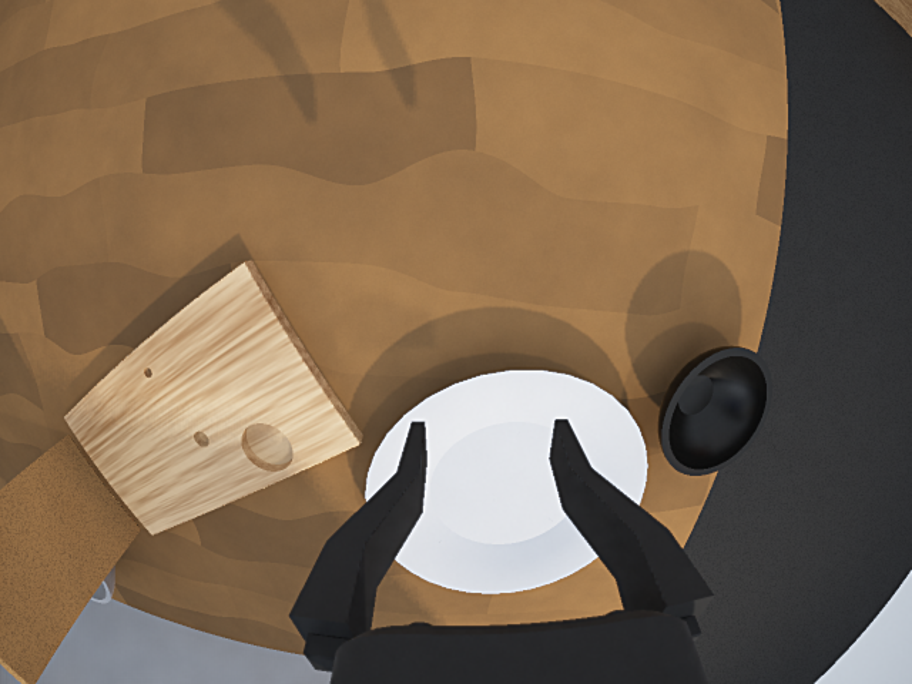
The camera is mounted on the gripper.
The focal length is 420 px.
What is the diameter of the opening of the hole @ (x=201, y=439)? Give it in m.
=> 0.01
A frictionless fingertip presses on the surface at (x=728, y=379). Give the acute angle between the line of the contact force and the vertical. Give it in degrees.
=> 39
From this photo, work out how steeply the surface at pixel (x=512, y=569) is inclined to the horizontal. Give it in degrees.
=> 23
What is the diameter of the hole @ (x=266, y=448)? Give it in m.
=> 0.03
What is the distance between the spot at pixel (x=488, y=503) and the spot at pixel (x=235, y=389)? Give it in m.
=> 0.17
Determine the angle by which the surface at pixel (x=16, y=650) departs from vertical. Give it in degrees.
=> 0
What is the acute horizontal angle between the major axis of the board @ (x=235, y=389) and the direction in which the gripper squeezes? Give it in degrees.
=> 27
